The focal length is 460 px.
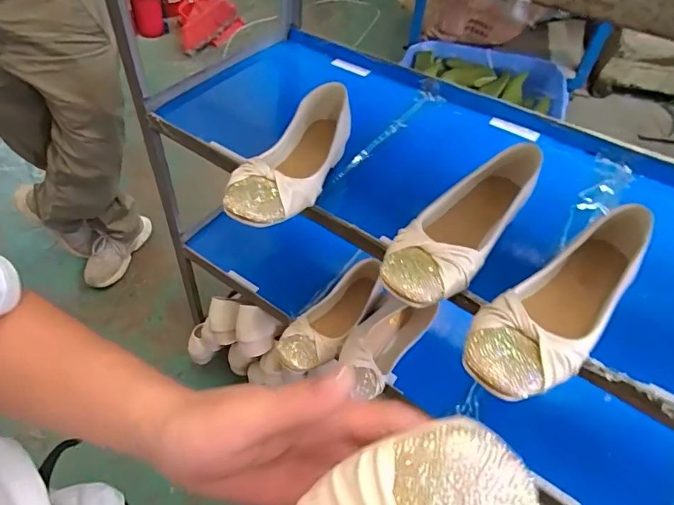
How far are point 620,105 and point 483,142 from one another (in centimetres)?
155.1

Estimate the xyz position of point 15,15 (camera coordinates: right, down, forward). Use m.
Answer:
(-0.530, -0.391, 0.711)

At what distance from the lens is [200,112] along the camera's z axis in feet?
2.558

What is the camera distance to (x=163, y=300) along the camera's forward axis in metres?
1.213

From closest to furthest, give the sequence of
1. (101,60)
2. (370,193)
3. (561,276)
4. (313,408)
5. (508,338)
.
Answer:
(313,408)
(508,338)
(561,276)
(370,193)
(101,60)

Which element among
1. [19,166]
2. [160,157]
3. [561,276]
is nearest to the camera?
[561,276]

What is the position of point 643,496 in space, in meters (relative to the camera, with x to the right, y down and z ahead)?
(0.419, 0.336, 0.669)

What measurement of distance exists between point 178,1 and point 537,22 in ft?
5.368

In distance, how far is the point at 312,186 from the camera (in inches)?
19.81

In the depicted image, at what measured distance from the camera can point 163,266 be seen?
128.6 cm

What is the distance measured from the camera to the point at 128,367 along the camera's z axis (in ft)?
0.946

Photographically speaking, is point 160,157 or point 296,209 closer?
point 296,209

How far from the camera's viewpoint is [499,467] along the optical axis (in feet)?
0.612

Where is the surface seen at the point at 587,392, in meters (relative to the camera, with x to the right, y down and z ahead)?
(0.420, 0.238, 0.815)

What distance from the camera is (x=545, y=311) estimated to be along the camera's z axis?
46.5 centimetres

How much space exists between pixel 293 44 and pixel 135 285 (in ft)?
2.536

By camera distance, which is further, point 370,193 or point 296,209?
point 370,193

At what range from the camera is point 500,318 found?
1.312 feet

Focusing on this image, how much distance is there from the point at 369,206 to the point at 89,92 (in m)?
0.593

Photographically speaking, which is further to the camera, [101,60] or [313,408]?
[101,60]

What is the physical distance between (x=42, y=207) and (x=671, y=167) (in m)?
1.236

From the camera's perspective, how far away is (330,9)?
2.462 meters

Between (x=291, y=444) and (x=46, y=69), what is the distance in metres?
0.839
